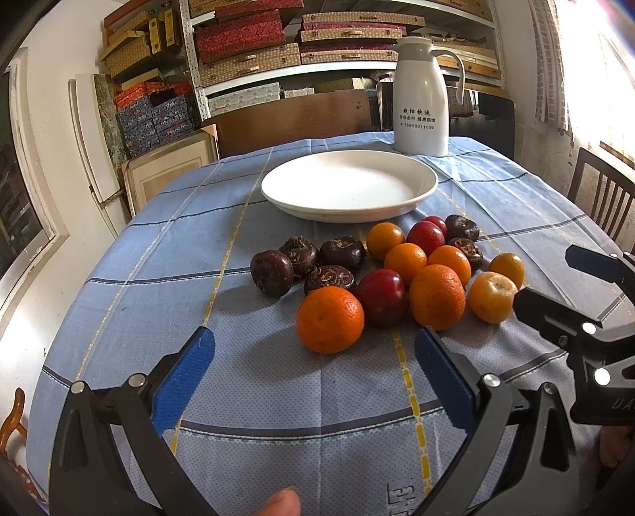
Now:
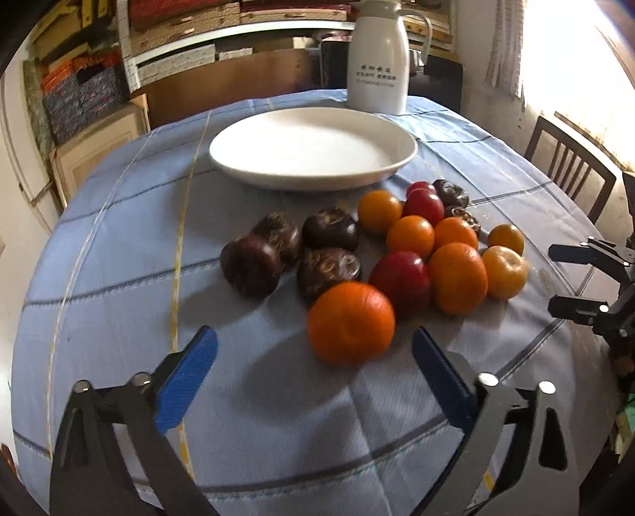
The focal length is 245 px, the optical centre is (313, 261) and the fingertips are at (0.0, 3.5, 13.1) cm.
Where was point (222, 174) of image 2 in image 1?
[271, 204]
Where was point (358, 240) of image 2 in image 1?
[362, 263]
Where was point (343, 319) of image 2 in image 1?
[319, 316]
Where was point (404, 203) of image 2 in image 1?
[407, 233]
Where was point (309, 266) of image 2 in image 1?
[313, 276]
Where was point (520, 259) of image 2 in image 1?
[513, 285]
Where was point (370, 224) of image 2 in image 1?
[375, 251]
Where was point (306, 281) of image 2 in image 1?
[309, 287]
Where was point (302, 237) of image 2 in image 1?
[317, 256]
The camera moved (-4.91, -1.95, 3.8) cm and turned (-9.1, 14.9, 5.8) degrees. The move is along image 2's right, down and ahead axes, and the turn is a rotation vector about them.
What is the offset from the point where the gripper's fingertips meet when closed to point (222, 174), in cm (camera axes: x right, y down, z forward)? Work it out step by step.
Match in image 1: (271, 204)
Lens distortion: too large to triangulate
Depth by eye: about 27.8 cm
Right of the camera: about -11.6 cm
Down from the camera: about -11.0 cm
Offset = (right, down, depth) - fingertips = (-11.6, -11.0, 27.8) - (0.0, 3.5, 13.1) = (-11.6, -14.5, 14.7) cm
Would closing now pinch that exact spot? no
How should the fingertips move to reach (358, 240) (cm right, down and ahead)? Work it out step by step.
Match in image 1: (362, 263)
Lens distortion: small
With the camera's turn undone = (362, 263) rotated by (9.1, -14.9, -5.8) degrees = (296, 222)
Parallax in x = 296 - 358 = -62 px
Pixels from centre = 296 - 313 = -17 px
Depth = (focal length * move right - pixels from centre * move ahead) / parallax = (245 * (-4.91) - (-17) * 3.8) / (-62) = (-1202.95 - (-64.6)) / (-62) = -1138.35 / (-62) = 18.4 cm
Right of the camera = (x - centre x) * depth / focal length = (358 - 313) * 18.4 / 245 = 3.4 cm
Down from the camera = (y - centre y) * depth / focal length = (240 - 261) * 18.4 / 245 = -1.6 cm
Offset = (right, down, depth) - fingertips = (3.4, -1.6, 18.4) - (0.0, 3.5, 13.1) = (3.4, -5.1, 5.3) cm
Would closing now pinch that exact spot? no
